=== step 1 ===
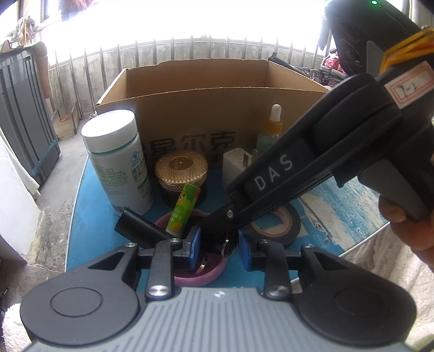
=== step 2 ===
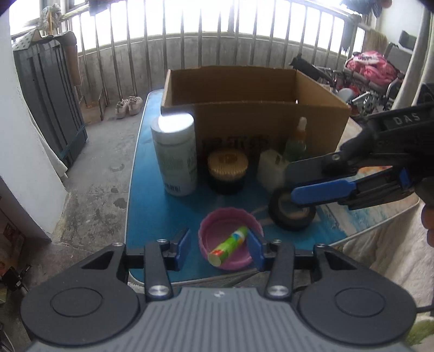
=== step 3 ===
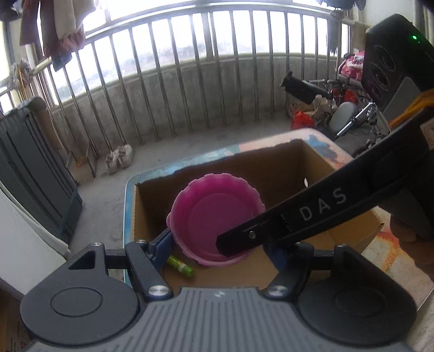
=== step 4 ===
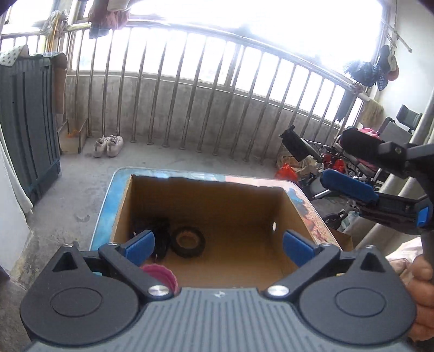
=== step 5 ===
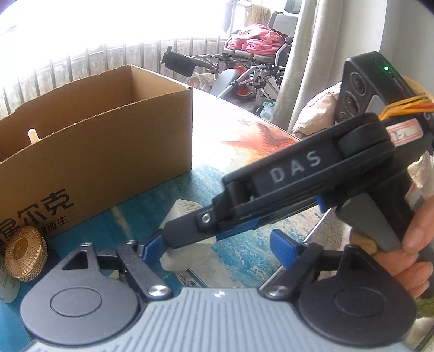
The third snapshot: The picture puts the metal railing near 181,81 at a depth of 148.4cm.
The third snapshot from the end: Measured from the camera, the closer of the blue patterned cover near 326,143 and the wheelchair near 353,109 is the blue patterned cover.
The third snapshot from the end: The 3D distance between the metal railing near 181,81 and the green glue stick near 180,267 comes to 153.7cm.
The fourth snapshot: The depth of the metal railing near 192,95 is 157.9cm.
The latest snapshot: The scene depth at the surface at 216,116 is 40.4cm.
